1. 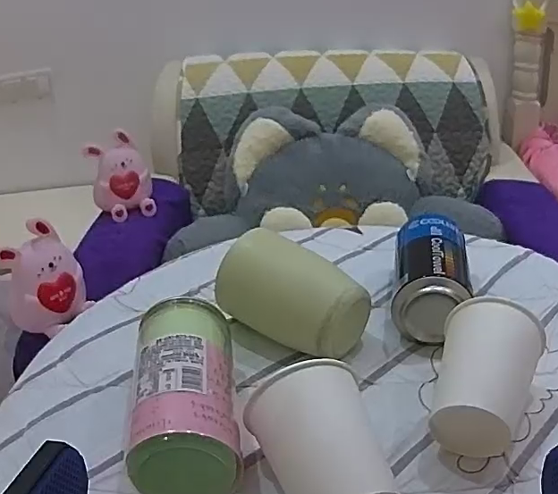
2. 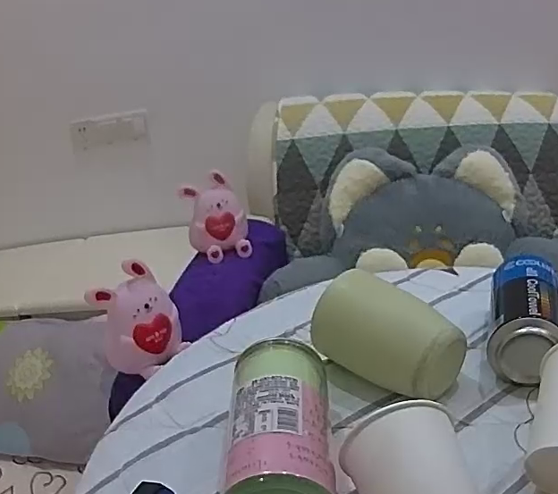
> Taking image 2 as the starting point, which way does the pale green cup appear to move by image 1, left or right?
Left
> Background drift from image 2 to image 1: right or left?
Left
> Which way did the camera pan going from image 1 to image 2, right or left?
Left
